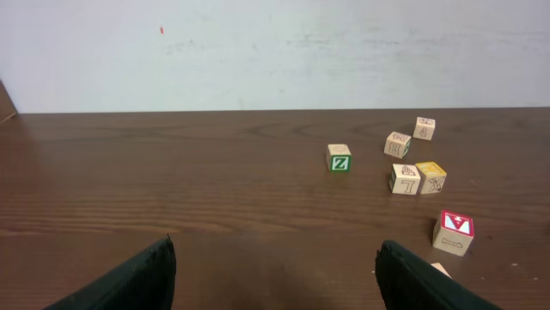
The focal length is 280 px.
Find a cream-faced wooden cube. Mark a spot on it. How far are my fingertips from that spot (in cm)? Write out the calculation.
Where the fingertips would meet: pixel (274, 254), depth: about 9.5 cm
Cream-faced wooden cube: pixel (453, 229), depth: about 27.9 cm
Forward = object depth - fingertip depth = 27.9 - 9.5 = 18.4 cm
Right of the fingertips: about 17.9 cm
Down from the fingertips: about 4.1 cm
Distance = sqrt(forward^2 + right^2 + down^2) = sqrt(18.4^2 + 17.9^2 + 4.1^2) = 26.0 cm
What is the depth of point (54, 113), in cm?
60.2
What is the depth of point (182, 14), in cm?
51.0
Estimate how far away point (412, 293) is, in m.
0.074
